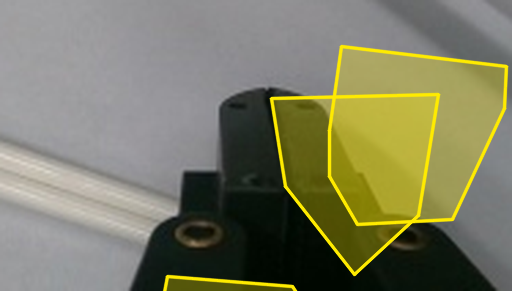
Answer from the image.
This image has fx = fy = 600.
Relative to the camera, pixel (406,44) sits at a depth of 4.8 inches.
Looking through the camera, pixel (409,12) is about 4.8 inches away.
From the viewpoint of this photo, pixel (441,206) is 4.4 inches away.
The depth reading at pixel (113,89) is 4.7 inches.
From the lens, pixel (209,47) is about 4.8 inches away.
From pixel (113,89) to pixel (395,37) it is 2.3 inches.
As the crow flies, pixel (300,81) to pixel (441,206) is 1.4 inches.
